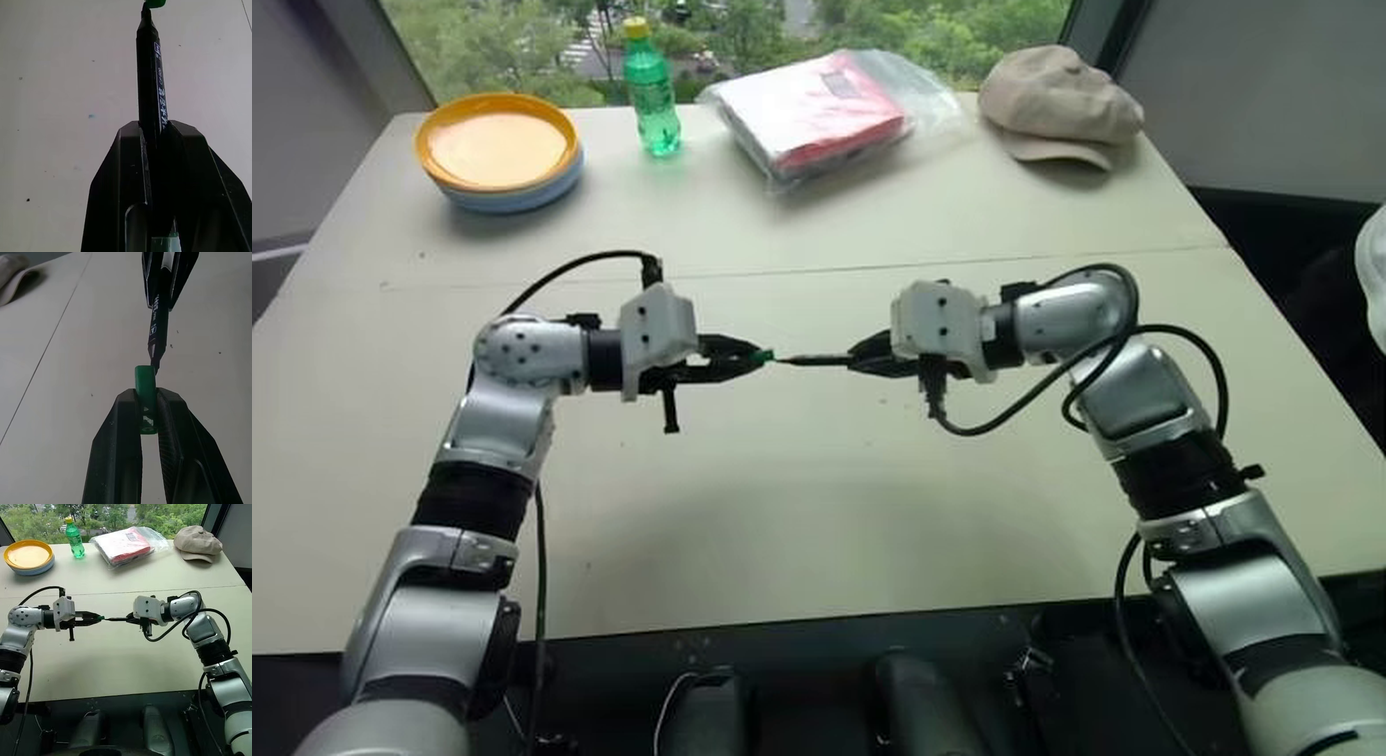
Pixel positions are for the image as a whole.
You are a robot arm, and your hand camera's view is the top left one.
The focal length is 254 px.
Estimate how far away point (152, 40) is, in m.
0.10
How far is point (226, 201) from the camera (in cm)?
6.0
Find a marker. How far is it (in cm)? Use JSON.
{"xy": [151, 71], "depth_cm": 9.8}
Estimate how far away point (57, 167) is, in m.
0.15
